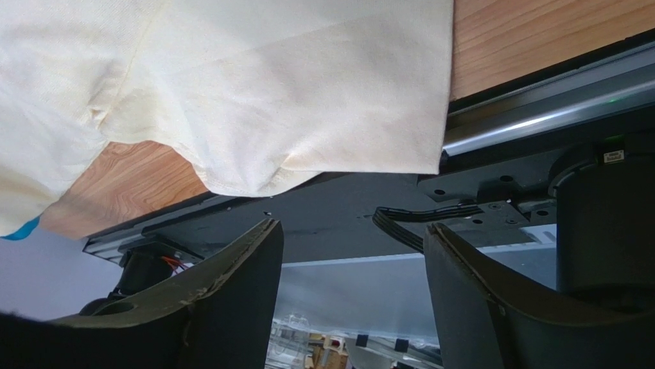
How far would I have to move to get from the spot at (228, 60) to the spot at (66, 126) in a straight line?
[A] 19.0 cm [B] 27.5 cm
A
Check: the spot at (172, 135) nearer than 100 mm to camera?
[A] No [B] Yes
A
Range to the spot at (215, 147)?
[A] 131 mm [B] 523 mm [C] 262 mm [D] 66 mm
C
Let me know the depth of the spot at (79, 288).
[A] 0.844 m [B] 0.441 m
A
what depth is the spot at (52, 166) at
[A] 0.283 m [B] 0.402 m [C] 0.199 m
B
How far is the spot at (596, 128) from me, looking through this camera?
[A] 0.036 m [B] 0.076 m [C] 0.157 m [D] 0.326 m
C
